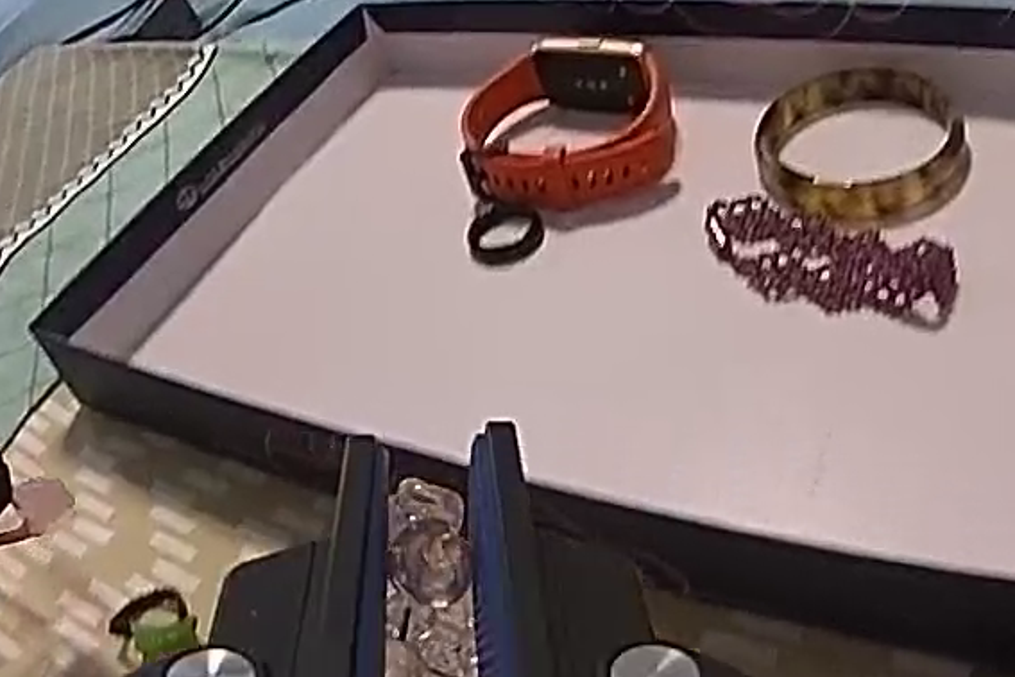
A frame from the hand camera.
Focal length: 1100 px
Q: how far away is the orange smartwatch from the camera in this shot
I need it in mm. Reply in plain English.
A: Around 358 mm.
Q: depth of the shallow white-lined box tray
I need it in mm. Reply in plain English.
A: I'd say 202 mm.
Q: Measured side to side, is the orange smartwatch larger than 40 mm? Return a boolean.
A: true
